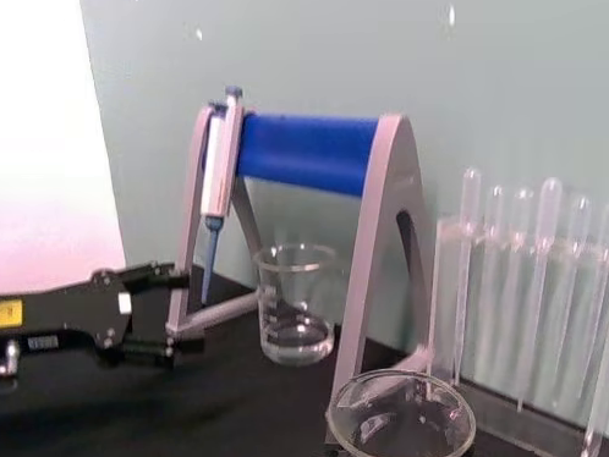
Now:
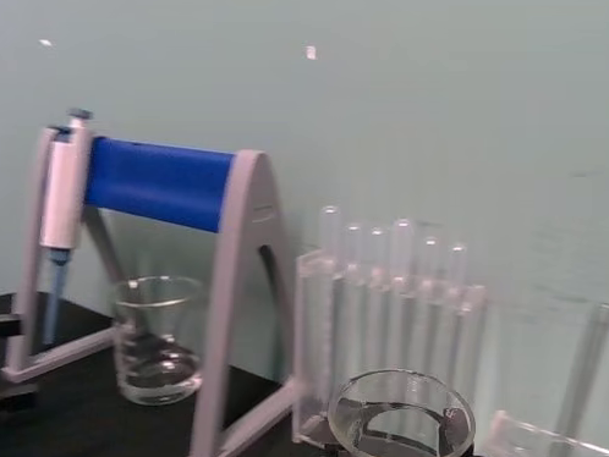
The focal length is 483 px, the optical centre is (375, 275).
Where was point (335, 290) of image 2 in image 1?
[475, 255]
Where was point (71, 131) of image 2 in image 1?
[226, 107]
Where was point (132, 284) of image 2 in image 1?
[273, 251]
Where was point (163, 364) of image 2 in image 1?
[298, 329]
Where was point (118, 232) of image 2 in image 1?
[257, 206]
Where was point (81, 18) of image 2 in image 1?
[231, 7]
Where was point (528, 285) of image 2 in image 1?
out of view
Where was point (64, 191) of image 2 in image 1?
[220, 163]
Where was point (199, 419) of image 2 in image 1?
[339, 376]
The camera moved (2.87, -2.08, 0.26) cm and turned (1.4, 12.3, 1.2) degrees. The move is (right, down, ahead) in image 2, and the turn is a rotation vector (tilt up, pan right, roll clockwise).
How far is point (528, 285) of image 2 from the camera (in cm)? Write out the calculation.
Match in image 1: out of view, so can't triangulate
Estimated depth ≈ 39.1 cm
